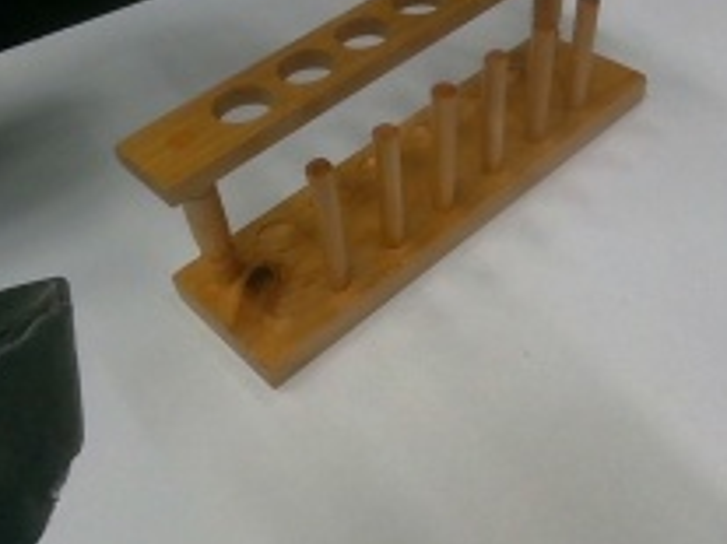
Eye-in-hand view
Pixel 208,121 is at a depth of 27 centimetres.
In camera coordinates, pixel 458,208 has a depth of 32 centimetres.
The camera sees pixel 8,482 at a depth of 7 centimetres.
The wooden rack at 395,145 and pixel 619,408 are 12 centimetres apart.
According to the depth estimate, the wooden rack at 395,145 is 27 centimetres from the camera.
